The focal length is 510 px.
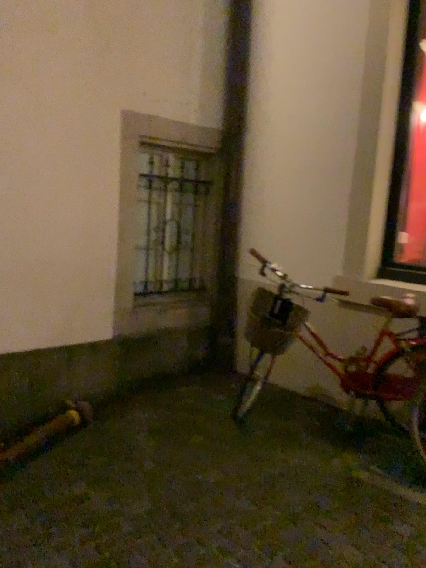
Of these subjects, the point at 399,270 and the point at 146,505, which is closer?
the point at 146,505

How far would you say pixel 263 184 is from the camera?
3.89 metres

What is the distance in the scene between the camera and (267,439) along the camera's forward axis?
302cm

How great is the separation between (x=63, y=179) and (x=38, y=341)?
104 centimetres

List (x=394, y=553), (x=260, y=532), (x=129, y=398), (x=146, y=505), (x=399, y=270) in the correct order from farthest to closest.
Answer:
(x=129, y=398) > (x=399, y=270) > (x=146, y=505) > (x=260, y=532) > (x=394, y=553)

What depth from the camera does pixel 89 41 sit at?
315cm

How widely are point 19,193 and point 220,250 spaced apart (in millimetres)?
1693

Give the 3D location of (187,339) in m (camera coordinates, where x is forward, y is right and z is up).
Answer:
(4.10, -0.21, -0.44)

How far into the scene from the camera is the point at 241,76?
3.95m

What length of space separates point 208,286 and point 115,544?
93.2 inches

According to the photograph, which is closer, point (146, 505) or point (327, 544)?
point (327, 544)

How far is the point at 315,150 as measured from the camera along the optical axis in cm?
350

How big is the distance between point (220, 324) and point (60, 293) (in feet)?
4.58

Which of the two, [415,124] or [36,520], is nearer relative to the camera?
[36,520]

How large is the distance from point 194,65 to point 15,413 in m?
2.71

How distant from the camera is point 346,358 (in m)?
3.22

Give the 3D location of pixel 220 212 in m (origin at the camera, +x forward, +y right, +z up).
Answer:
(4.16, 0.06, 0.58)

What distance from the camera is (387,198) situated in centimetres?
327

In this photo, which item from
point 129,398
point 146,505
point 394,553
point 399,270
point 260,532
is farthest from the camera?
point 129,398

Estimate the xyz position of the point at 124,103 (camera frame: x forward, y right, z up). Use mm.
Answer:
(3399, -590, 1212)

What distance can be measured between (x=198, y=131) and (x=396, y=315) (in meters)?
1.98

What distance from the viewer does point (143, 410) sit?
137 inches

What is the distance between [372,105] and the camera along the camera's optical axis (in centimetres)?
314
